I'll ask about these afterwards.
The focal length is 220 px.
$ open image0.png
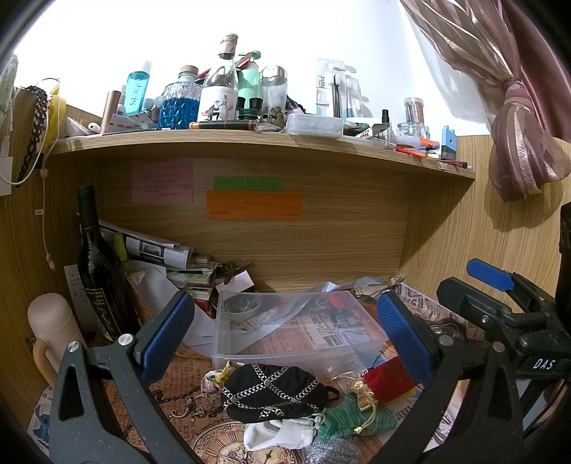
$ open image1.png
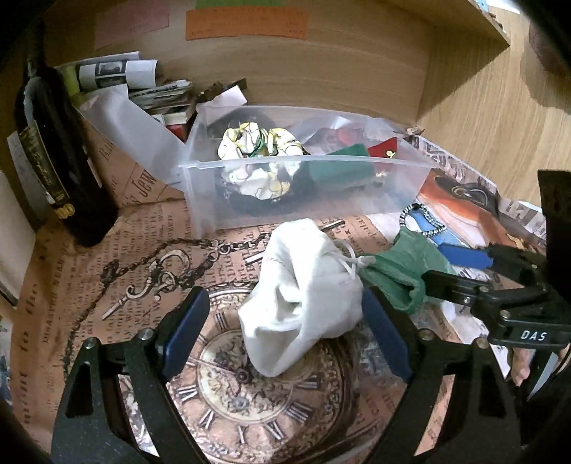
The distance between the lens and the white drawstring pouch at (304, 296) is 10.9 cm.
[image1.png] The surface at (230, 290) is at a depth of 15.8 cm.
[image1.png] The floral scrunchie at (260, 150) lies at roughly 20.3 cm from the camera.
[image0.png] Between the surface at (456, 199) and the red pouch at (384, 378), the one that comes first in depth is the red pouch at (384, 378).
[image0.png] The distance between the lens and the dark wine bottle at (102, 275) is 20.9 cm.
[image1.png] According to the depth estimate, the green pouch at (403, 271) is 12.5 cm from the camera.
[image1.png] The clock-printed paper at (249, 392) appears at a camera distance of 9.9 cm.
